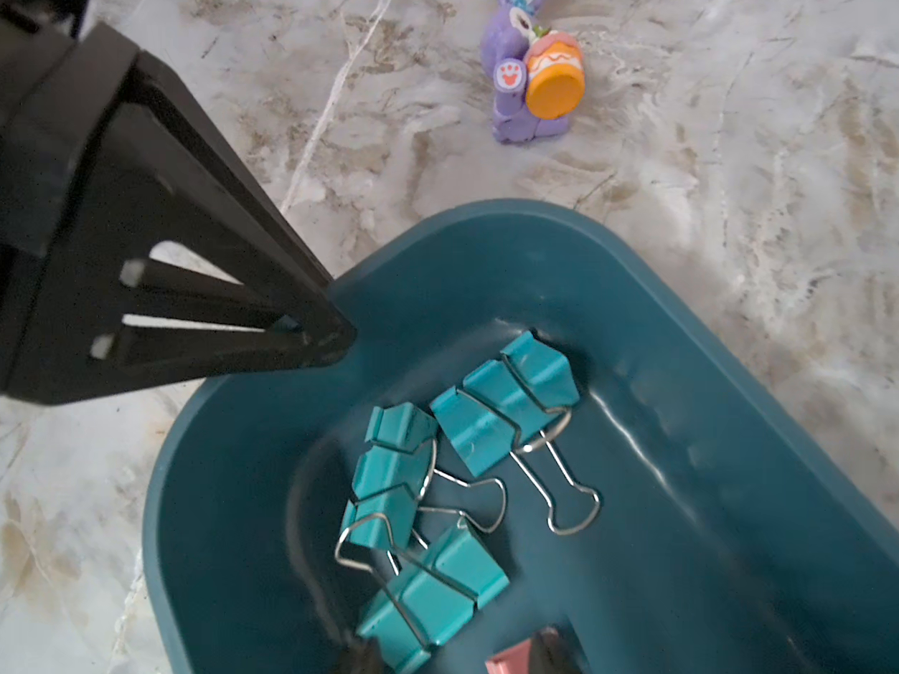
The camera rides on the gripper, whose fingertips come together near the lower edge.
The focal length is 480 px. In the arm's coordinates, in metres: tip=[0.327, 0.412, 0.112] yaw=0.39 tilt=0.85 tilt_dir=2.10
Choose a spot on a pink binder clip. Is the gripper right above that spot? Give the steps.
Pink binder clip: pixel (509, 672)
Where the gripper would land: (494, 626)
Offset right in the image ≈ 0.006 m
Offset up in the image ≈ -0.011 m
Image right, in the arm's axes = (cos(yaw), sin(yaw)) = (cos(0.39), sin(0.39)) = (0.925, 0.380)
Image up, in the arm's axes = (-sin(yaw), cos(yaw)) = (-0.380, 0.925)
Move = offset right × image right + offset up × image up = 0.006 × (0.925, 0.380) + (-0.011) × (-0.380, 0.925) = (0.010, -0.008) m
Goal = tip + move = (0.327, 0.412) + (0.010, -0.008) = (0.337, 0.404) m
Length of the move = √(0.010² + (-0.008)²) = 0.013 m
Lined up (within 0.02 m)? 0.013 < 0.02, so yes
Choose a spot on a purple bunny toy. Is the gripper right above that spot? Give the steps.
Purple bunny toy: pixel (527, 75)
Where the gripper would land: (494, 626)
Offset right in the image ≈ 0.022 m
Offset up in the image ≈ 0.204 m
Image right, in the arm's axes = (cos(yaw), sin(yaw)) = (cos(0.39), sin(0.39)) = (0.925, 0.380)
Image up, in the arm's axes = (-sin(yaw), cos(yaw)) = (-0.380, 0.925)
Move = offset right × image right + offset up × image up = 0.022 × (0.925, 0.380) + 0.204 × (-0.380, 0.925) = (-0.057, 0.197) m
Goal = tip + move = (0.327, 0.412) + (-0.057, 0.197) = (0.270, 0.609) m
Length of the move = √((-0.057)² + 0.197²) = 0.205 m
Lined up (within 0.02 m)? 0.205 ≥ 0.02, so no
